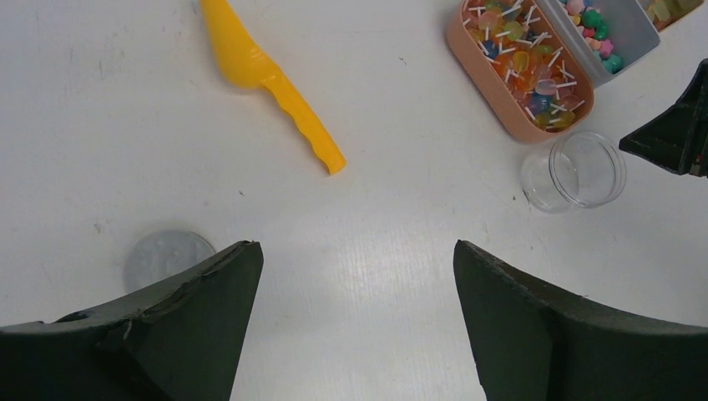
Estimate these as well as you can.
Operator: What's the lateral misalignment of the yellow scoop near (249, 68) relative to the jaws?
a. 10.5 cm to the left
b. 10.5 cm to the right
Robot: a
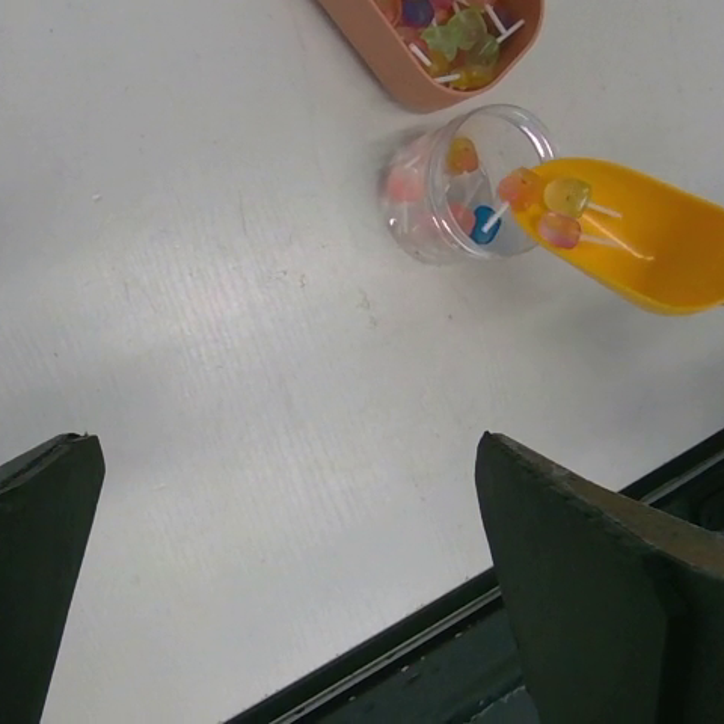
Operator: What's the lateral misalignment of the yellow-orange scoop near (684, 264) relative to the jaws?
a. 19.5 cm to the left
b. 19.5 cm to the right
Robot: b
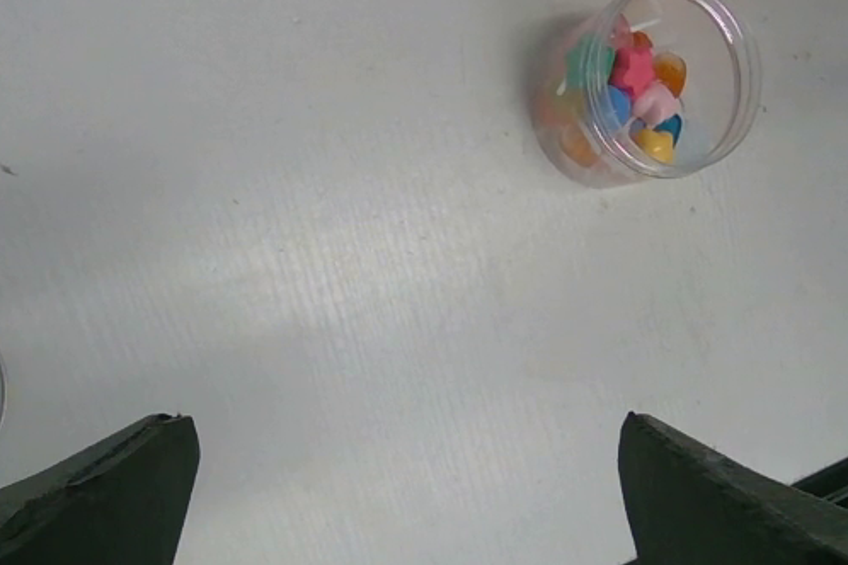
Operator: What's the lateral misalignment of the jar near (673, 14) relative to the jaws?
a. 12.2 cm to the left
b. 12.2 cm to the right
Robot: b
